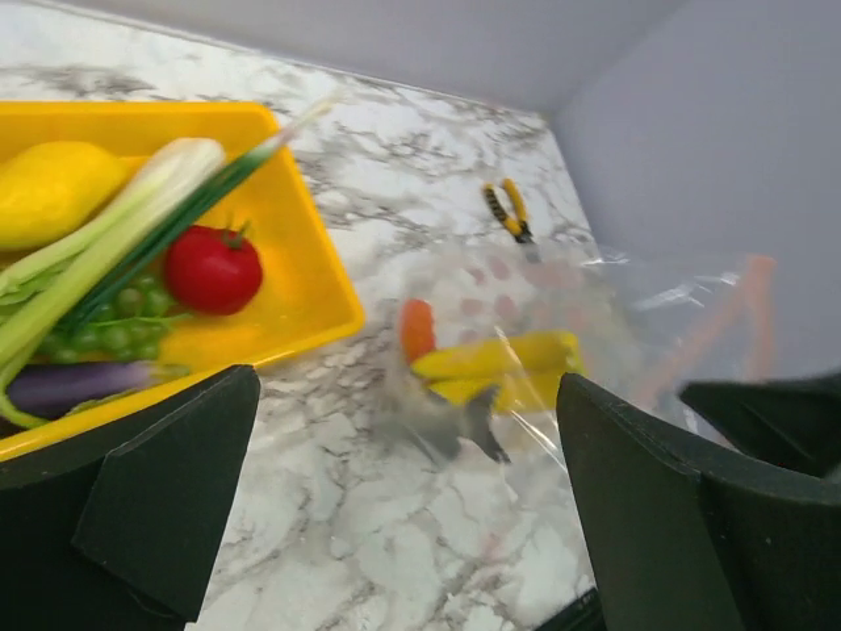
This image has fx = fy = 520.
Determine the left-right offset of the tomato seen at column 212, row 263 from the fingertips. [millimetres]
Left by 162 mm
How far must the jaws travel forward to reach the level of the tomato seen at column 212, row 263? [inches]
8.5 in
